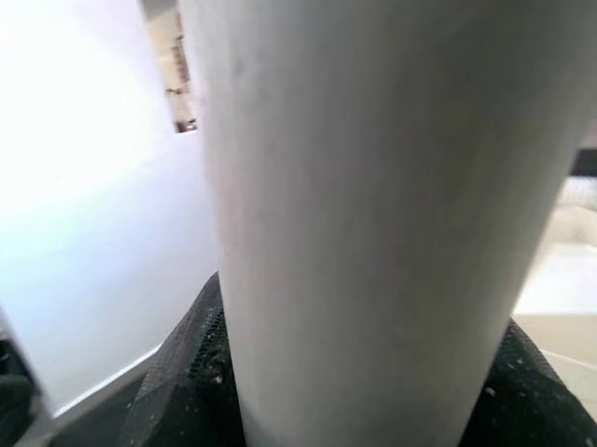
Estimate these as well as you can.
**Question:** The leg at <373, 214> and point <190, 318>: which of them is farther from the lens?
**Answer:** The farther one is point <190, 318>.

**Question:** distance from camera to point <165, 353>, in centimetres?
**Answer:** I'd estimate 6.5 cm.

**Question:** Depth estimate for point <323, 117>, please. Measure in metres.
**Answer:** It's about 0.044 m away.

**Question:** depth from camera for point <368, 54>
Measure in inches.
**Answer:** Approximately 1.6 in.

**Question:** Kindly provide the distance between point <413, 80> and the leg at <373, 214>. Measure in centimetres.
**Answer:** That's roughly 1.6 cm.

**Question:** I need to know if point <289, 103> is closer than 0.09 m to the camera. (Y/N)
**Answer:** Y.

